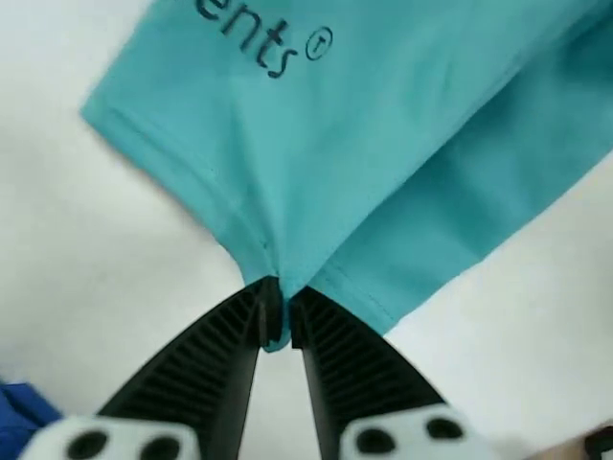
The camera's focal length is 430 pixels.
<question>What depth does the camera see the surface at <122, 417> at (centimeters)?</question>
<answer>Approximately 7.9 centimeters.</answer>
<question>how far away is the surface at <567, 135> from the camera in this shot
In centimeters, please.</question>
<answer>I'd say 16.8 centimeters.</answer>
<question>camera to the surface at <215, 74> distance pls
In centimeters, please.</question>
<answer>Somewhere near 17.5 centimeters.</answer>
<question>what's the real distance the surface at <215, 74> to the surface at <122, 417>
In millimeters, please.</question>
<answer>~137 millimeters</answer>
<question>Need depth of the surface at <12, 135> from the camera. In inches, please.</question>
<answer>Roughly 7.7 inches.</answer>
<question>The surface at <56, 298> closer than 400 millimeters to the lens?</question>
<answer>yes</answer>
